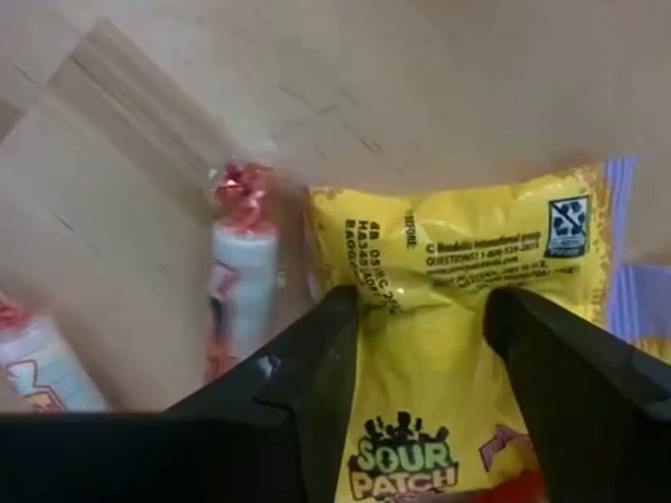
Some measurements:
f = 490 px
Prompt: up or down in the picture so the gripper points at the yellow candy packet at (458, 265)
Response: up

